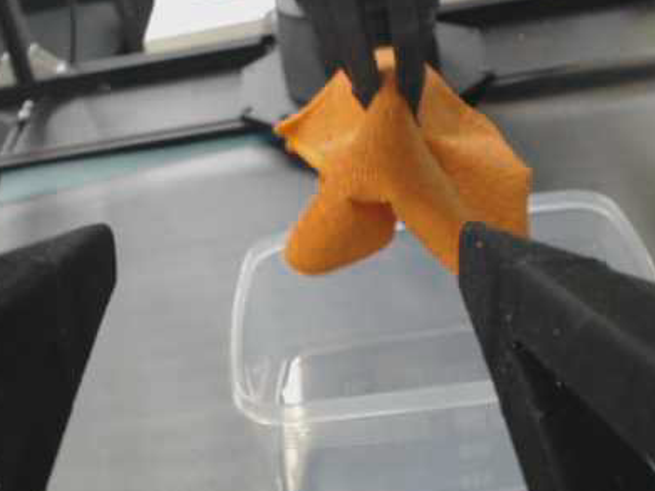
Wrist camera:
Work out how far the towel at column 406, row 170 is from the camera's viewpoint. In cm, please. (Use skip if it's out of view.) 38cm
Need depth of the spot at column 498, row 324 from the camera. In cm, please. 14cm
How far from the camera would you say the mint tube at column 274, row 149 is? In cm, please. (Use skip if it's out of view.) skip
